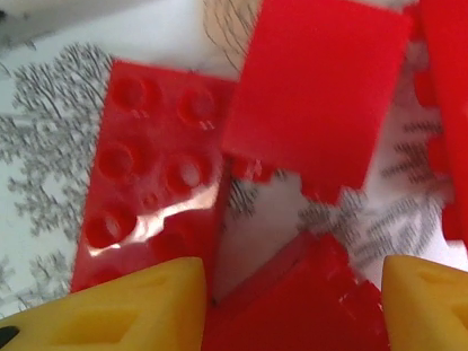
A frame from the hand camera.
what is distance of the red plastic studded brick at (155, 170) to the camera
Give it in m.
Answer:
That's 0.103m.
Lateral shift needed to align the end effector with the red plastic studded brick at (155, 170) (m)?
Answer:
0.033m left, more or less.
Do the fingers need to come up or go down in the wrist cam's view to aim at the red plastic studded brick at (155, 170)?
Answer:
Move the hand up.
